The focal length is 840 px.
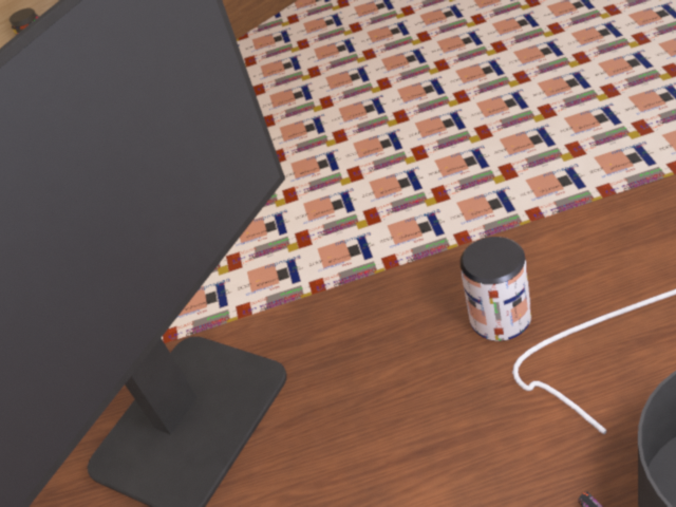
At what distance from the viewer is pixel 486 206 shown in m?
2.29

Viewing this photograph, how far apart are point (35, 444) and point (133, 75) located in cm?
36.3

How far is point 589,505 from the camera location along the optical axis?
2.688 ft

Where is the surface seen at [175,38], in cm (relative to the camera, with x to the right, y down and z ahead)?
(-16.3, -21.7, 85.6)

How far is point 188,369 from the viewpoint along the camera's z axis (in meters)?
1.07

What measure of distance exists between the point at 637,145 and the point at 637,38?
1.751 ft

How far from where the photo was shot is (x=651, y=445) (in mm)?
824

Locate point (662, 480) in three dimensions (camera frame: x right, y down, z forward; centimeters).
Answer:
(32.4, 22.6, 82.9)

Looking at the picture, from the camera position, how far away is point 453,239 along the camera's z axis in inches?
87.89

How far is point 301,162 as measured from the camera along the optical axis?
2612mm

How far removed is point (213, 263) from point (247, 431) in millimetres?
199

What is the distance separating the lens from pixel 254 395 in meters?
1.01

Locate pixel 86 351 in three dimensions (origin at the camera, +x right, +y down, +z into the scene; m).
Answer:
(-0.248, 0.096, 0.839)

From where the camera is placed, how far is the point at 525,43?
109.77 inches

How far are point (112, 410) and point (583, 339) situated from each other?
58.2 cm

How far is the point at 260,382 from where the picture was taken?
1.02 m
